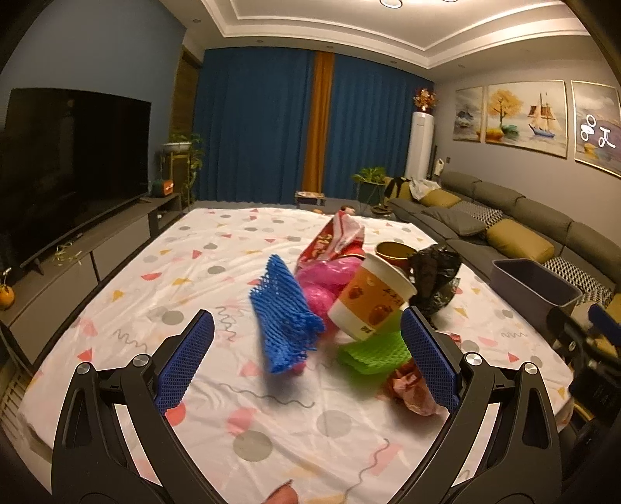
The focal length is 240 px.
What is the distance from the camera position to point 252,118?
291.9 cm

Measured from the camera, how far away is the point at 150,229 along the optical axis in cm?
152.1

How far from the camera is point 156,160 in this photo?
1.96m

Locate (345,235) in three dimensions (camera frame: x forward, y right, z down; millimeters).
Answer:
(418, 67, -20)

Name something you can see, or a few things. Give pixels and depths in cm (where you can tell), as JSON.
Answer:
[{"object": "red snack bag", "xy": [334, 240]}, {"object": "TV", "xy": [70, 163]}, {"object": "table", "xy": [217, 248], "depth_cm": 47.4}]

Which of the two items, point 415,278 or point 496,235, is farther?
point 496,235

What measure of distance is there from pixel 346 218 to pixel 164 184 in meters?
1.97

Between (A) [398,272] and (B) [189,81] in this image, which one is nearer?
(A) [398,272]

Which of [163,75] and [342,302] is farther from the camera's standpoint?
[163,75]

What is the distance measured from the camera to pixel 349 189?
11.331ft

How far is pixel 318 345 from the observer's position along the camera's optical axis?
0.26 meters

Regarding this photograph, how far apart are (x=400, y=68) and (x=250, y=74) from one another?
2.29m

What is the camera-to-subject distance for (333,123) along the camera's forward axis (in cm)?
306.7

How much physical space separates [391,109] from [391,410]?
382.2 cm

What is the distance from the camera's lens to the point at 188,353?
80 millimetres

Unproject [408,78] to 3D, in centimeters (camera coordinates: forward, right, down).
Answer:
(280.4, 160.1, -268.6)

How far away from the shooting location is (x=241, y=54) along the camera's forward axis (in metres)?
2.50

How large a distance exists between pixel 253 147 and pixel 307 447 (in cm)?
342.1
